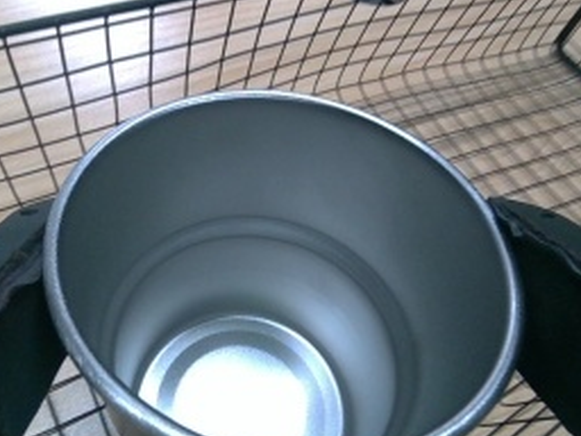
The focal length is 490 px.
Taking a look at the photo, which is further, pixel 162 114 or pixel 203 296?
pixel 203 296

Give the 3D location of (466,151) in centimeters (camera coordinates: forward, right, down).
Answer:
(23.9, 8.2, -3.1)

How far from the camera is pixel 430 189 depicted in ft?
0.322

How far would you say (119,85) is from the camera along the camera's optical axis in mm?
224

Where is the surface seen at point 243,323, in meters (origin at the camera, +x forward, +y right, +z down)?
(0.135, -0.013, 0.029)

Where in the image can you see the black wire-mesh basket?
[495, 85]

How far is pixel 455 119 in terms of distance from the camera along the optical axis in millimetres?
249

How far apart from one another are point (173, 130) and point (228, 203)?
0.025 meters

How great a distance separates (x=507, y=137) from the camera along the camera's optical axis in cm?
24.9

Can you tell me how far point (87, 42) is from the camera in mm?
233

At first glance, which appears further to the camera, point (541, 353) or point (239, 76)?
point (239, 76)

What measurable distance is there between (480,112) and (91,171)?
22.1 centimetres

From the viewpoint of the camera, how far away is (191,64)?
0.788ft

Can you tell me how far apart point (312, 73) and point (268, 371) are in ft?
0.486

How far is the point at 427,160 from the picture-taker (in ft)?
0.317

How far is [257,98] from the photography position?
10.1 centimetres

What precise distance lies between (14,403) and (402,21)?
279mm

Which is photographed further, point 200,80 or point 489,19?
point 489,19
